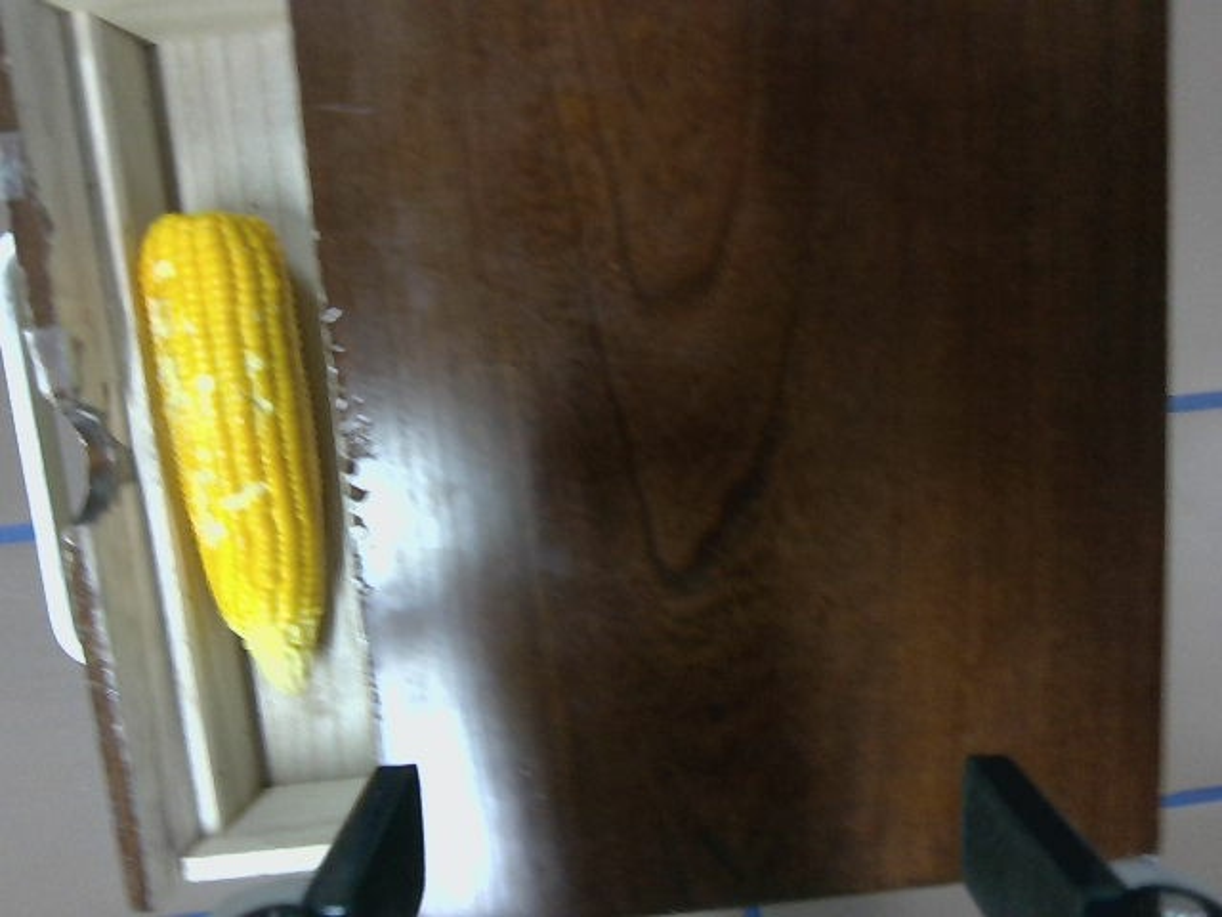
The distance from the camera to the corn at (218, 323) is 30cm.
